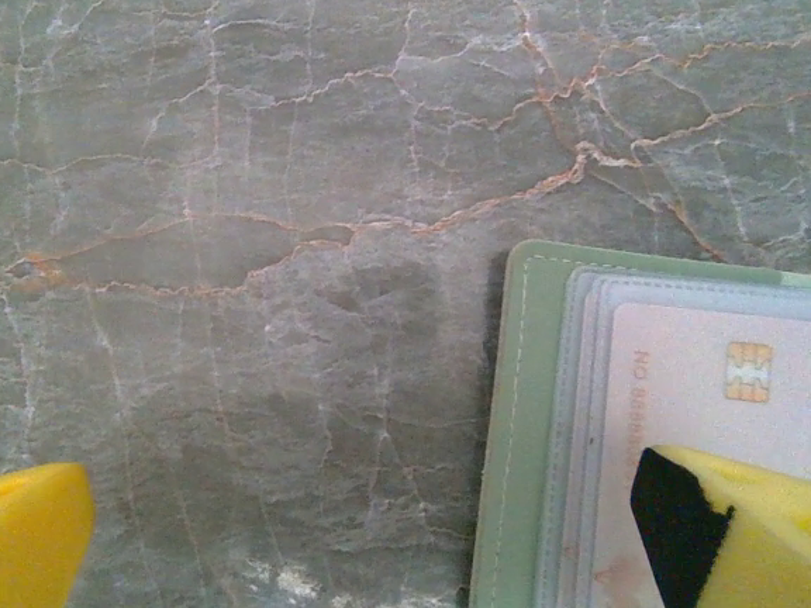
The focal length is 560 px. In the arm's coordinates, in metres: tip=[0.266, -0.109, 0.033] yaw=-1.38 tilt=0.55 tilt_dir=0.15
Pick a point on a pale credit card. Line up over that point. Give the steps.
Pale credit card: pixel (706, 379)
Going straight down, the gripper lands at: (359, 444)
Error right in the image ≈ 0.068 m
Error up in the image ≈ 0.014 m
Image right, in the arm's axes = (cos(yaw), sin(yaw)) = (cos(-1.38), sin(-1.38)) = (0.190, -0.982)
Image up, in the arm's axes = (-sin(yaw), cos(yaw)) = (0.982, 0.190)
Move = error right · image right + error up · image up = 0.068 · (0.190, -0.982) + 0.014 · (0.982, 0.190) = (0.027, -0.064) m
Target = tip + move = (0.266, -0.109) + (0.027, -0.064) = (0.293, -0.173) m
Length of the move = √(0.027² + (-0.064)²) = 0.069 m
Lined up before moving (within 0.02 m)? 0.069 ≥ 0.02, so no
